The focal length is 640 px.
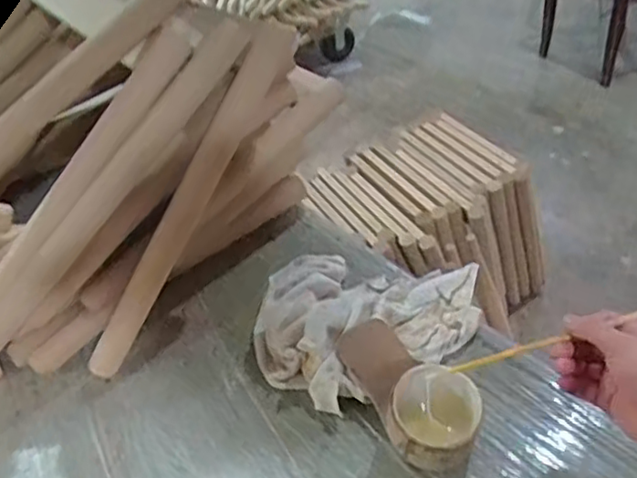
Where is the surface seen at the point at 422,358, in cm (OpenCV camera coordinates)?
(10.5, 12.0, 64.3)

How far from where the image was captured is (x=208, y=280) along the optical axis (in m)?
0.792

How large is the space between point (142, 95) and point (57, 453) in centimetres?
37.3

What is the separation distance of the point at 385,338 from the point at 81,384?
1.087 feet

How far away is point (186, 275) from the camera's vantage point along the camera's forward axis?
31.54 inches

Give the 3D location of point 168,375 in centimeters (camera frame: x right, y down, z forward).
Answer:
(-16.2, 14.8, 69.1)

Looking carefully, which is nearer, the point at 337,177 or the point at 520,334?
the point at 337,177

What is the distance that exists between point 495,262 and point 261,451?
109.0 centimetres

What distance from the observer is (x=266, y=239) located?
84.0 cm

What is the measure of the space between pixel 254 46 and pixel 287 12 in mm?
1722

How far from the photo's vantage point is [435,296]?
27.43 inches

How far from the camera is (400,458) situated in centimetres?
58.4

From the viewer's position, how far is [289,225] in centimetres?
85.6

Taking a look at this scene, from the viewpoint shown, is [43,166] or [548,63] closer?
[43,166]

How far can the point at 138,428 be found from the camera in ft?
2.108

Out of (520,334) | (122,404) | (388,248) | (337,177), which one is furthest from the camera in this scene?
(520,334)

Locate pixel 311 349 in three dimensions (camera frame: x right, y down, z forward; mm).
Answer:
(-7, 111, 642)

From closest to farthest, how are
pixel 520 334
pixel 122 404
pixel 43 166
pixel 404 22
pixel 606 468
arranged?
pixel 606 468, pixel 122 404, pixel 43 166, pixel 520 334, pixel 404 22

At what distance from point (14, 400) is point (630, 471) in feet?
2.000

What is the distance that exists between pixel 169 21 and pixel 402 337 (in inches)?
16.34

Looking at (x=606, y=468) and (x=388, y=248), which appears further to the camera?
(x=388, y=248)

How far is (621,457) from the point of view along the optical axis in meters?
0.564

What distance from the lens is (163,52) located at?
0.673 m
